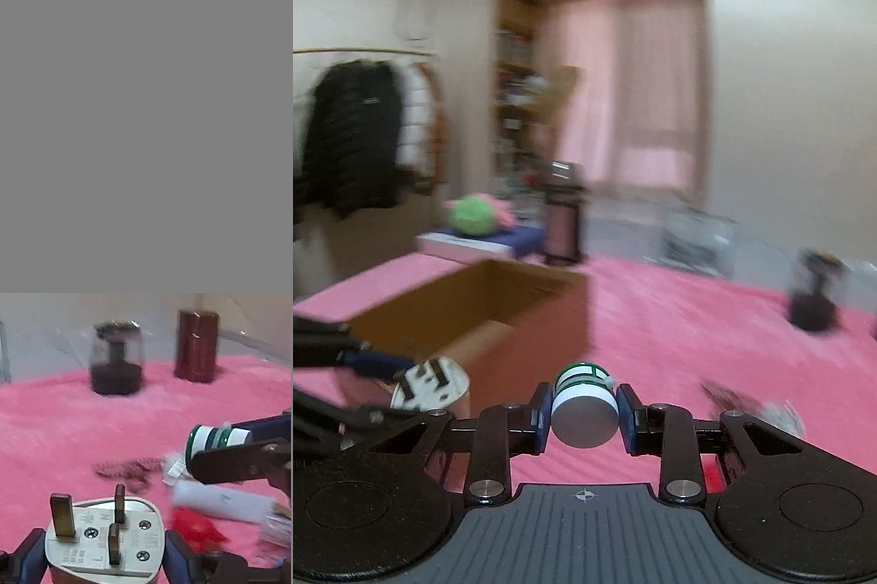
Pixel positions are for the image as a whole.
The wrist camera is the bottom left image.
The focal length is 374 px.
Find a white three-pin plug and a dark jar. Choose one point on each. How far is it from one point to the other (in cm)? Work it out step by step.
White three-pin plug: at (103, 554), depth ~ 13.3 cm
Dark jar: at (116, 358), depth ~ 82.0 cm
Gap in the image plane ~ 23.9 cm
Depth gap = 82.0 - 13.3 = 68.7 cm
Total distance = sqrt(gap in the image plane**2 + depth gap**2) = sqrt(23.9**2 + 68.7**2) = 72.7 cm
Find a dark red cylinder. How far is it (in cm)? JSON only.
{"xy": [197, 345], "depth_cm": 90.3}
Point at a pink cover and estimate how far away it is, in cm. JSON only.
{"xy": [36, 435], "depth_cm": 64.0}
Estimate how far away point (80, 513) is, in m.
0.145
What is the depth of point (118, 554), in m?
0.130
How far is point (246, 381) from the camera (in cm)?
93.8
